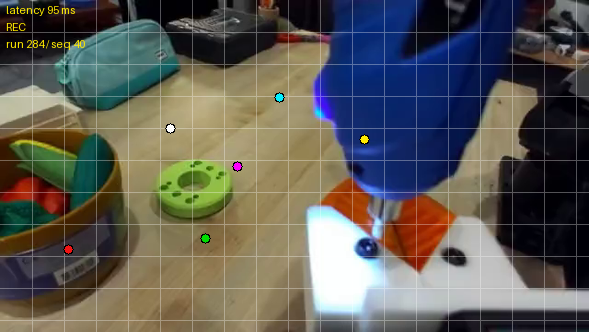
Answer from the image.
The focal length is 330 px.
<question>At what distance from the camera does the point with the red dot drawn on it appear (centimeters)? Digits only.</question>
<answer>25.0</answer>
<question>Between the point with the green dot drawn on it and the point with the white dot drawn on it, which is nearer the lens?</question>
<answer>point with the green dot drawn on it</answer>
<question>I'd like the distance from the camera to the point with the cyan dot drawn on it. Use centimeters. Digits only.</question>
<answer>63.2</answer>
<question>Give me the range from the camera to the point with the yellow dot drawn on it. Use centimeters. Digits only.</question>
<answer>12.3</answer>
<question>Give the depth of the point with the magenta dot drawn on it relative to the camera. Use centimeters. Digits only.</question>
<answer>45.8</answer>
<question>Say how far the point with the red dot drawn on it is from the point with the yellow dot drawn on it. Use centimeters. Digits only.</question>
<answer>24.2</answer>
